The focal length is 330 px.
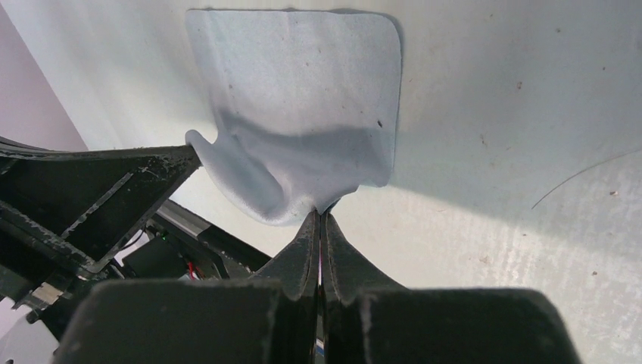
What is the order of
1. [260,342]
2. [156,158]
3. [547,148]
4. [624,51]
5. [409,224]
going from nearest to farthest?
[260,342] < [624,51] < [547,148] < [409,224] < [156,158]

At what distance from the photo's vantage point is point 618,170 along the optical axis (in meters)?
0.093

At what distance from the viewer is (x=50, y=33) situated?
1.174 feet

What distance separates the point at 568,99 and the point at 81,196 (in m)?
0.213

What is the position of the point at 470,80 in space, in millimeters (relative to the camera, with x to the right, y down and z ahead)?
(48, -33, 107)

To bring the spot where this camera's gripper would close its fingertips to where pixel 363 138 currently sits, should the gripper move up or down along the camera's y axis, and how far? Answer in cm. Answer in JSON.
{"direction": "up", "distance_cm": 3.7}

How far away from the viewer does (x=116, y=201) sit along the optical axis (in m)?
0.176

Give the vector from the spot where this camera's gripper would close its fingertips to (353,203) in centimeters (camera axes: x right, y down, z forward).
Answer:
(1.8, -0.5, 2.7)

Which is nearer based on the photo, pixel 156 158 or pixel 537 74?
pixel 537 74

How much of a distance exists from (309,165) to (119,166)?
0.341 ft

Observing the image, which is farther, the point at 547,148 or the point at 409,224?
the point at 409,224

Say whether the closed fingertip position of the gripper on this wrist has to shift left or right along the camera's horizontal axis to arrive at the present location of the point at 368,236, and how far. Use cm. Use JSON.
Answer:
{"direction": "right", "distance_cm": 2.6}

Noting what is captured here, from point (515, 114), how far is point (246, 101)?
14.0 centimetres

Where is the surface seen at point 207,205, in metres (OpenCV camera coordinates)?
(-0.112, 0.022, 0.315)

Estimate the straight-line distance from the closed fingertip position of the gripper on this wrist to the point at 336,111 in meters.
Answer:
0.050

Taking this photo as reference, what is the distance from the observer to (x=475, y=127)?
11.3 centimetres

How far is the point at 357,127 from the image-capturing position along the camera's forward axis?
0.482ft

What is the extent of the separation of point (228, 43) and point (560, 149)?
159 millimetres

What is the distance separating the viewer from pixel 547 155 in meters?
0.103

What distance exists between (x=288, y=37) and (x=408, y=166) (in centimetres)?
7.8

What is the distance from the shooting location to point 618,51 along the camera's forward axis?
81 millimetres

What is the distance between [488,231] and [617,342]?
0.059 meters

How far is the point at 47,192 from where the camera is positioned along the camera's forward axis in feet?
0.533

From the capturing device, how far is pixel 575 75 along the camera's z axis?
0.088 meters

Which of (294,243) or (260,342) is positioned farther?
(294,243)

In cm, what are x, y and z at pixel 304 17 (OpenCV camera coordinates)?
(-0.8, -6.8, 13.5)

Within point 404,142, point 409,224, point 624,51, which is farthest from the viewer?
point 409,224
